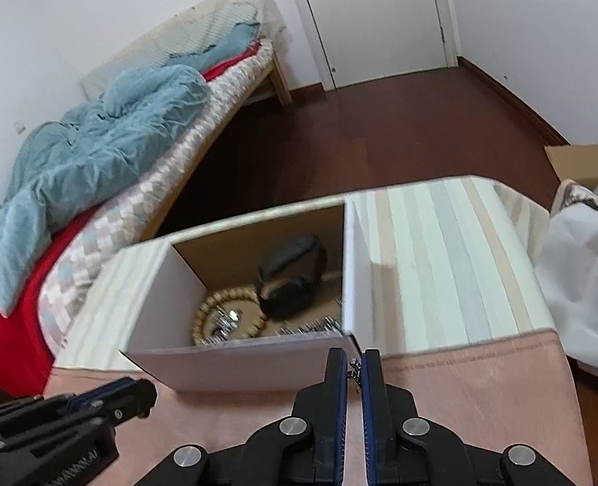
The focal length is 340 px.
the point at (214, 231) depth (from camera) ... 29.7 centimeters
estimated depth of the point at (335, 164) ... 137.3 centimeters
farther target (the point at (495, 217), the point at (536, 11)) ... the point at (536, 11)
the point at (542, 26) distance to camera ... 77.8 centimeters
the point at (171, 101) camera distance ... 90.4 centimeters
